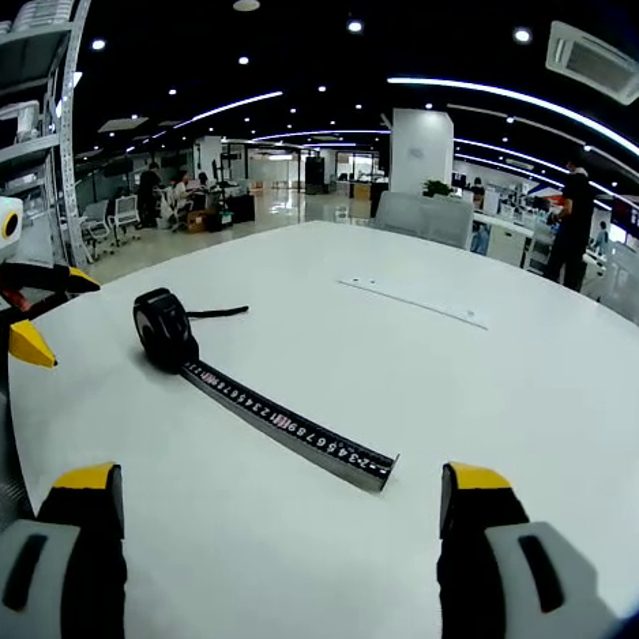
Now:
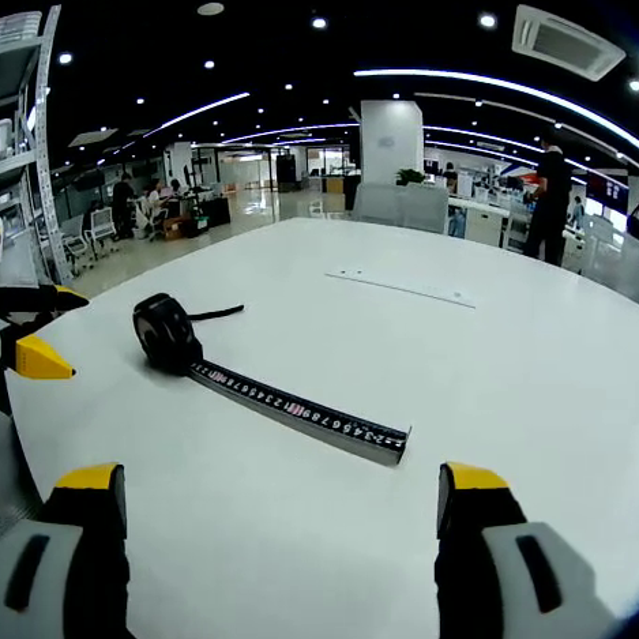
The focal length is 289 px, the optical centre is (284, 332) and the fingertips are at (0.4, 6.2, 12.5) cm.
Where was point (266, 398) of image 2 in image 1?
[254, 406]
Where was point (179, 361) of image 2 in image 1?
[173, 359]
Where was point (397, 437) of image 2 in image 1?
[383, 463]
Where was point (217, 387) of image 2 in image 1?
[207, 389]
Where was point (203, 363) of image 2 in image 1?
[197, 363]
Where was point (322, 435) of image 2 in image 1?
[305, 451]
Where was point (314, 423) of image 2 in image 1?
[298, 438]
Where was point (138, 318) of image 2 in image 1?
[137, 311]
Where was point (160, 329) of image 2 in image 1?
[156, 324]
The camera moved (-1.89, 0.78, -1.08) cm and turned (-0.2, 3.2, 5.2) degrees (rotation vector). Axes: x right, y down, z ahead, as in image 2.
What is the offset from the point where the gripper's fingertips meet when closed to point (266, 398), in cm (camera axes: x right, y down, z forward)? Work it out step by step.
Same point in image 1: (254, 406)
Lens distortion: small
With the camera's turn undone = (254, 406) rotated by (0.2, -3.2, -5.2) degrees = (244, 409)
Disparity in x = 244 - 266 = -22 px
Pixels from centre = 244 - 284 = -40 px
Depth = (focal length * move right - pixels from centre * move ahead) / disparity = (289 * (-1.89) - (-40) * (-1.08)) / (-22) = (-546.21 - 43.2) / (-22) = -589.41 / (-22) = 26.8 cm
Right of the camera ~ -1.7 cm
Down from the camera ~ 6.3 cm
Offset = (right, down, depth) - fingertips = (-1.7, 6.3, 26.8) - (0.4, 6.2, 12.5) = (-2.1, 0.1, 14.3) cm
Between the fingers? no
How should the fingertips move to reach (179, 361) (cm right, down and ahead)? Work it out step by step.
Same point in image 1: (173, 359)
Lens distortion: small
With the camera's turn undone = (173, 359) rotated by (0.2, -3.2, -5.2) degrees = (157, 370)
Disparity in x = 157 - 179 = -22 px
Pixels from centre = 157 - 284 = -127 px
Depth = (focal length * move right - pixels from centre * move ahead) / disparity = (289 * (-1.89) - (-127) * (-1.08)) / (-22) = (-546.21 - 137.16) / (-22) = -683.37 / (-22) = 31.1 cm
Right of the camera ~ -11.9 cm
Down from the camera ~ 3.3 cm
Offset = (right, down, depth) - fingertips = (-11.9, 3.3, 31.1) - (0.4, 6.2, 12.5) = (-12.3, -2.9, 18.6) cm
Between the fingers? no
